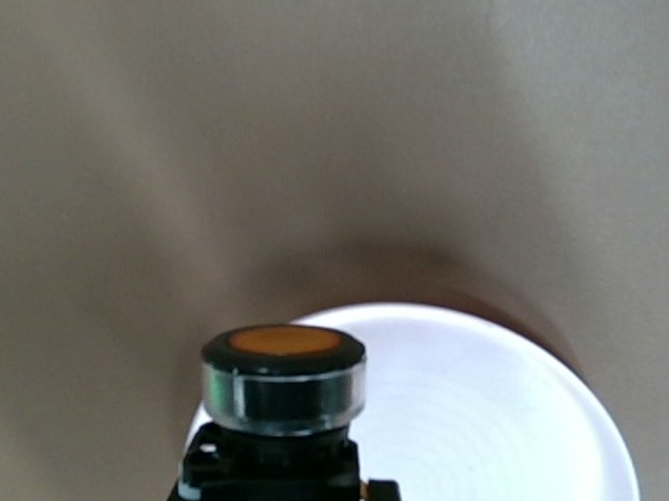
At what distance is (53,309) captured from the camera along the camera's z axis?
293 mm

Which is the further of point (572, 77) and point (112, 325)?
point (112, 325)

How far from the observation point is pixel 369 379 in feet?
0.885

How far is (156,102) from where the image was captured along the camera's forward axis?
0.260 meters

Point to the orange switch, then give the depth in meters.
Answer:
[282,449], 0.134 meters

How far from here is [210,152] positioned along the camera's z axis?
262 mm

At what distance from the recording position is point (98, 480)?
0.315 metres

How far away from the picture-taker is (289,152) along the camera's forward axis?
257 millimetres

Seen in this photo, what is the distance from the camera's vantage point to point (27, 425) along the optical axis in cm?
31.3

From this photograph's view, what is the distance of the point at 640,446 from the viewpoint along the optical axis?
0.266 metres

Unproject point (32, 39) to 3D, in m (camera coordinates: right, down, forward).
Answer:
(-0.116, -0.081, 0.261)

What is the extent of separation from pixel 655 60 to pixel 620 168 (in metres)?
0.037

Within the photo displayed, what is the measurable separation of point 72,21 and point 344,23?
104mm

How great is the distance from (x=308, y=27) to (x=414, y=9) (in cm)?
3.8

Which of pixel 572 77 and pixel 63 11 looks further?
pixel 63 11

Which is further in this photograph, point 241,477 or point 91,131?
point 91,131

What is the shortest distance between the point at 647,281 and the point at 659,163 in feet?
0.144

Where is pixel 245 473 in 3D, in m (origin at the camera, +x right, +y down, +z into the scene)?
(-0.018, 0.045, 0.134)
